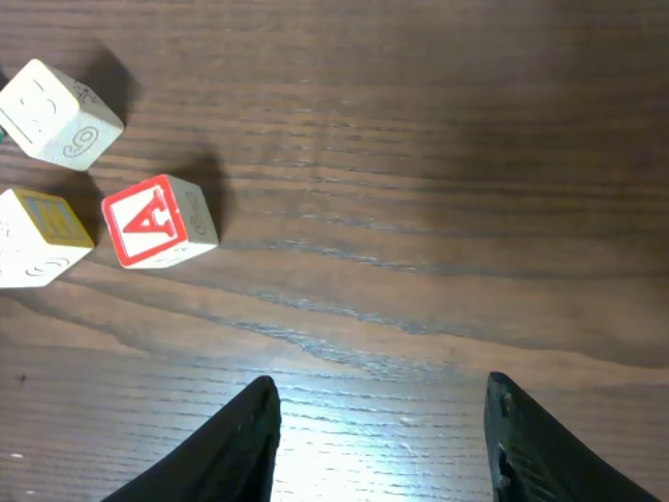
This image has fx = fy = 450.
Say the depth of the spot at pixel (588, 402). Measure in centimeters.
Its depth is about 18.0 centimeters.
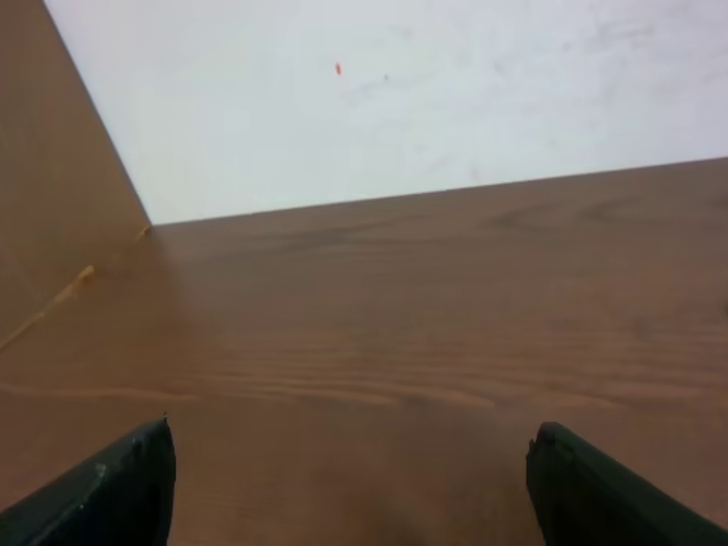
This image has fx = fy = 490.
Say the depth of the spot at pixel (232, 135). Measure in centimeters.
Its depth is about 63.8 centimeters.
